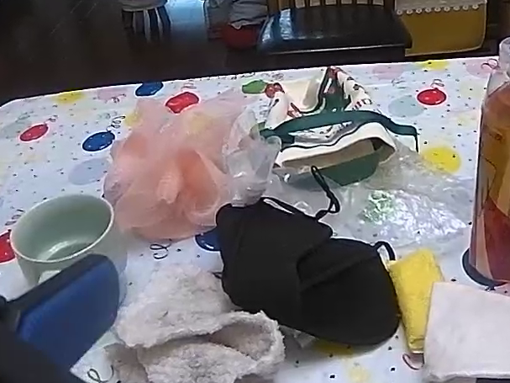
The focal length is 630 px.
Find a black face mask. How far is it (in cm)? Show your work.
Location: (310, 276)
Edges: (217, 237), (399, 314)
Size in pixels = √((399 − 217)² + (314 − 237)²) = 198 px
Real size ≈ 13.5 cm
Depth = focal length × real size / size in pixels = 630 × 13.5 / 198 = 43.0 cm
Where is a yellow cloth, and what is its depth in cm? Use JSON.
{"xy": [412, 288], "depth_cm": 41.3}
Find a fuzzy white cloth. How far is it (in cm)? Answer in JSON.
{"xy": [197, 347], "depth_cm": 36.0}
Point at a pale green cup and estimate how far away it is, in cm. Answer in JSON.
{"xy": [63, 237], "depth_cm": 46.2}
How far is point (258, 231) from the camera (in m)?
0.426
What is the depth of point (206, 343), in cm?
36.3
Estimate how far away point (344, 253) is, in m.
0.422
